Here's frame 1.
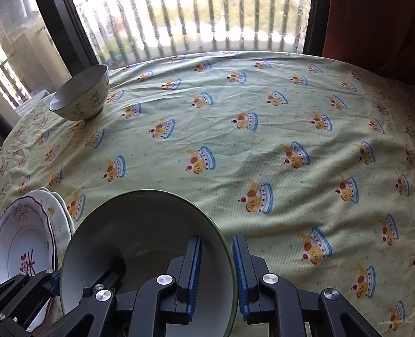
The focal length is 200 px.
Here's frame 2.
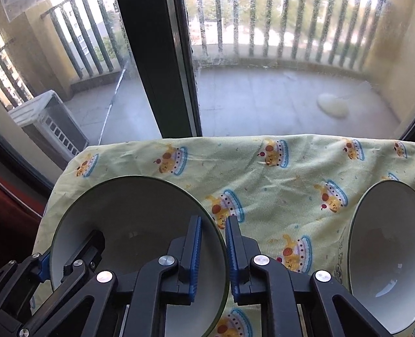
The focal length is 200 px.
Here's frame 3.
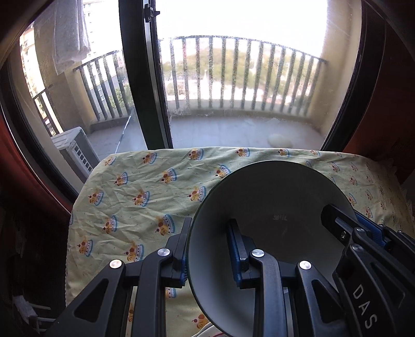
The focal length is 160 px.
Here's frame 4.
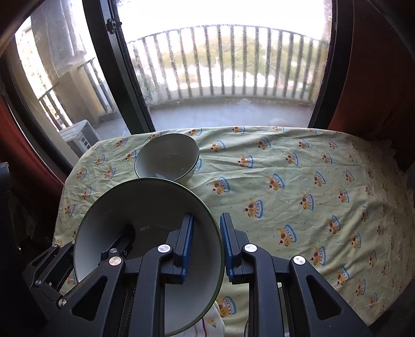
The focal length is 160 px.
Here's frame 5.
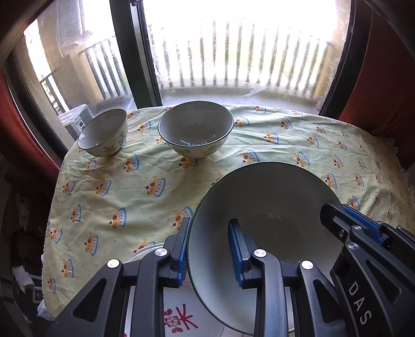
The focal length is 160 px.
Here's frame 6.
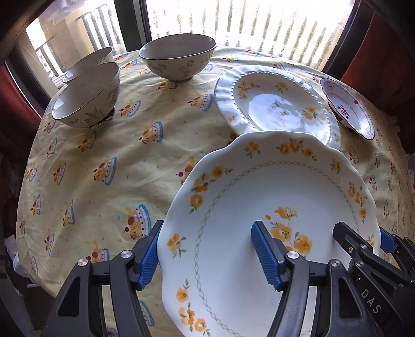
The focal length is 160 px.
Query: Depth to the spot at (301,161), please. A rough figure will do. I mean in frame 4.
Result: In camera coordinates, the spot at (301,161) has a depth of 337 mm.
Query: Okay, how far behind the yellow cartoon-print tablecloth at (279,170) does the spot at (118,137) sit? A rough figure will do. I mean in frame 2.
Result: The spot at (118,137) is farther from the camera than the yellow cartoon-print tablecloth at (279,170) by 1083 mm.
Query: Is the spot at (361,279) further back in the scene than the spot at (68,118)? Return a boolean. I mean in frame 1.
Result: False
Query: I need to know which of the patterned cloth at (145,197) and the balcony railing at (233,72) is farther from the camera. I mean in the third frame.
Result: Of the patterned cloth at (145,197) and the balcony railing at (233,72), the more remote from the camera is the balcony railing.
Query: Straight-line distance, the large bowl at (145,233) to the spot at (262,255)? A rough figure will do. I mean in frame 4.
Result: As the crow flies, the large bowl at (145,233) to the spot at (262,255) is 116 mm.
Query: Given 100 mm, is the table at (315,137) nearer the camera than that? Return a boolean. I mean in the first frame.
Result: False
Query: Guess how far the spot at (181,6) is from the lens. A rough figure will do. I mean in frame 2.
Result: The camera sees the spot at (181,6) at a depth of 239 mm.
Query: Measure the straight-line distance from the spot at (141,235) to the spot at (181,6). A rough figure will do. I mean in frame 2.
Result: Taking depth into account, the spot at (141,235) and the spot at (181,6) are 324 mm apart.
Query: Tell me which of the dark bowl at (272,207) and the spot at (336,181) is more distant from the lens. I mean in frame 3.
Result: Given the dark bowl at (272,207) and the spot at (336,181), the farther one from the lens is the spot at (336,181).
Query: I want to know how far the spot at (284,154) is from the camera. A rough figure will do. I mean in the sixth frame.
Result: The camera is separated from the spot at (284,154) by 130 mm.
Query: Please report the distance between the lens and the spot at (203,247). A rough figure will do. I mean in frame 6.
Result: The spot at (203,247) lies at roughly 110 mm from the camera.
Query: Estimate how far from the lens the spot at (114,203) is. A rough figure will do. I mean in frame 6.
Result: From where the picture was taken, the spot at (114,203) is about 165 mm away.
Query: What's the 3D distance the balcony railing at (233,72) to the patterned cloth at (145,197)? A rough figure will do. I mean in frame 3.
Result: A straight line from the balcony railing at (233,72) to the patterned cloth at (145,197) would be 432 mm long.
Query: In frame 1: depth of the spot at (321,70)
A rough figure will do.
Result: The distance from the camera to the spot at (321,70) comes out to 343 mm.
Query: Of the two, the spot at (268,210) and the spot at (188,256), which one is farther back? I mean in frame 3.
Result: In terms of distance to the camera, between the spot at (268,210) and the spot at (188,256) the larger belongs to the spot at (268,210).
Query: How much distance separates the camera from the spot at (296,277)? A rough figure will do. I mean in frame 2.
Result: From the lens, the spot at (296,277) is about 70 mm away.
